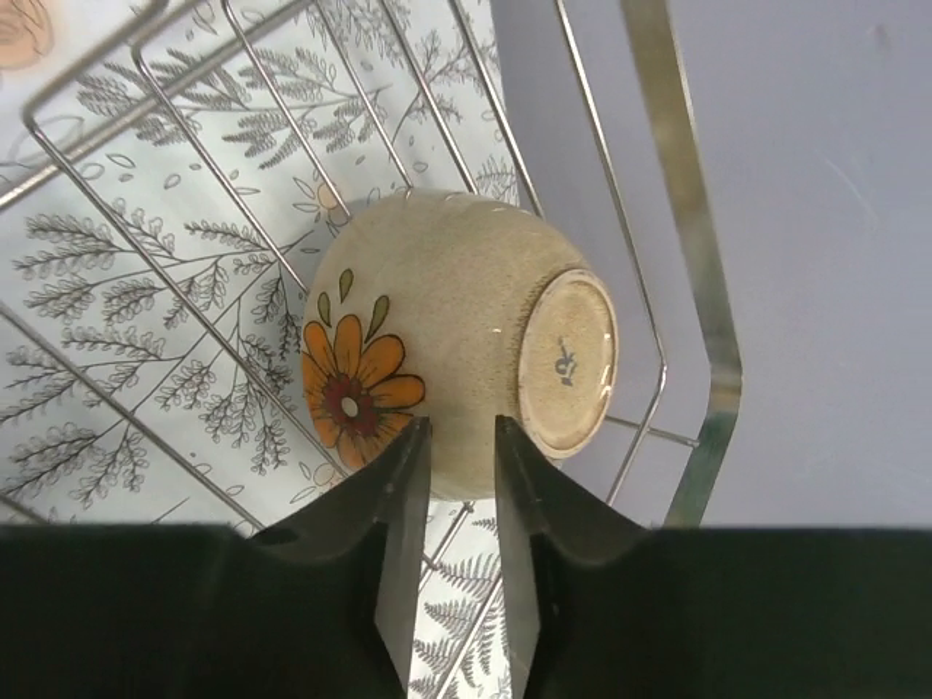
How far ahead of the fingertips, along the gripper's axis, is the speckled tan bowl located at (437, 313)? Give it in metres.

0.024 metres.

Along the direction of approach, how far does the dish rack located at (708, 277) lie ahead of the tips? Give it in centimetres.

7.8 centimetres.

